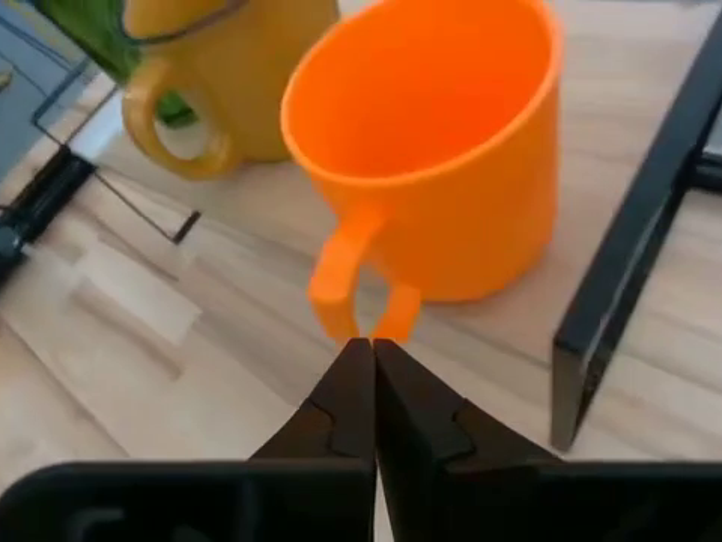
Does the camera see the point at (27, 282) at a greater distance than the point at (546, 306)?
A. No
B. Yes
B
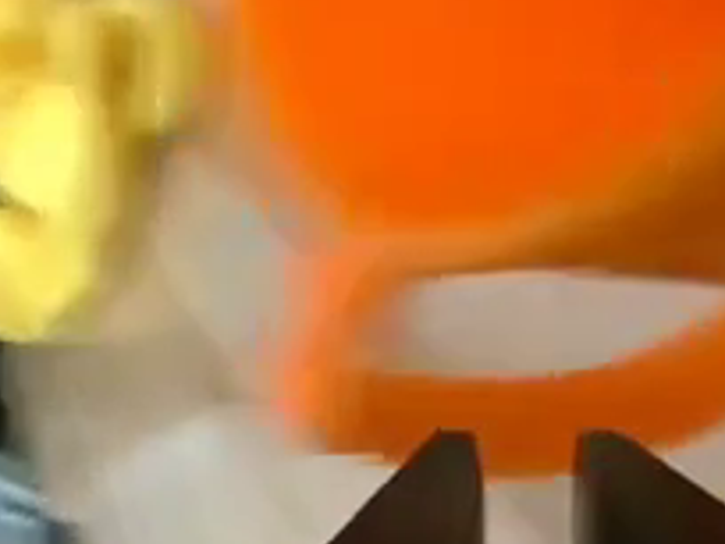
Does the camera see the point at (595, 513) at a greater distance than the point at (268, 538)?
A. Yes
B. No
B
